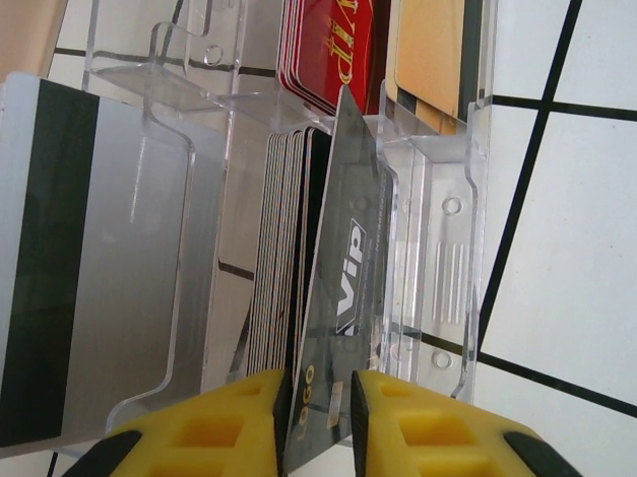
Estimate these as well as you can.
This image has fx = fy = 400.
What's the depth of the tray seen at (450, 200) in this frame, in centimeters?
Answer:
Approximately 16.0cm.
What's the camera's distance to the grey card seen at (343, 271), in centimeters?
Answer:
10.4cm from the camera.
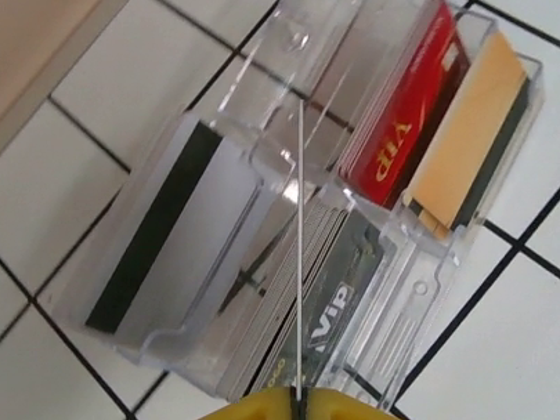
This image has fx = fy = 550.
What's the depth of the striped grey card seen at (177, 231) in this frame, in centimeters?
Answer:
Approximately 20.5cm.
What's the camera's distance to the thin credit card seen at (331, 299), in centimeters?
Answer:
22.0cm from the camera.
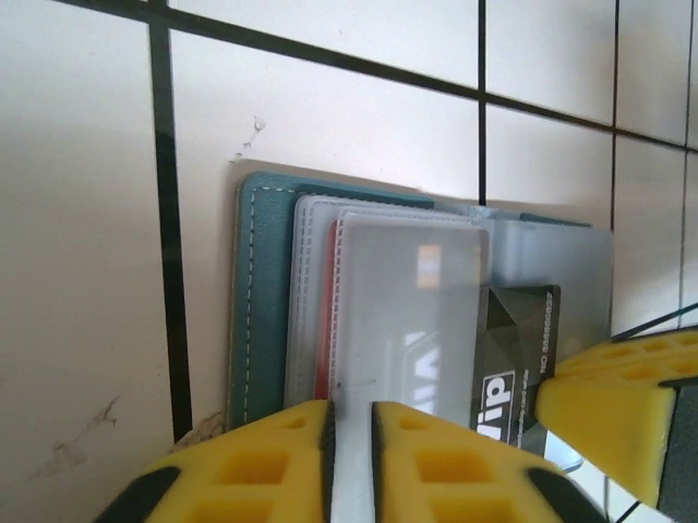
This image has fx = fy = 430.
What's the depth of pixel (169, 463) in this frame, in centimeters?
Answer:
Approximately 6.6cm.
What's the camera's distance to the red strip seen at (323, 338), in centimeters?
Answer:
9.4cm from the camera.
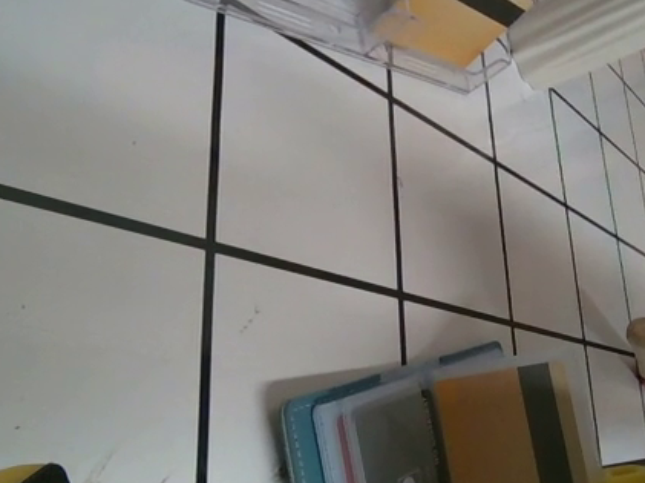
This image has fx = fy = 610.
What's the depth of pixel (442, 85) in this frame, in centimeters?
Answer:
Approximately 34.0cm.
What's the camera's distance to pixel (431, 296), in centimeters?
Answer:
28.4cm from the camera.
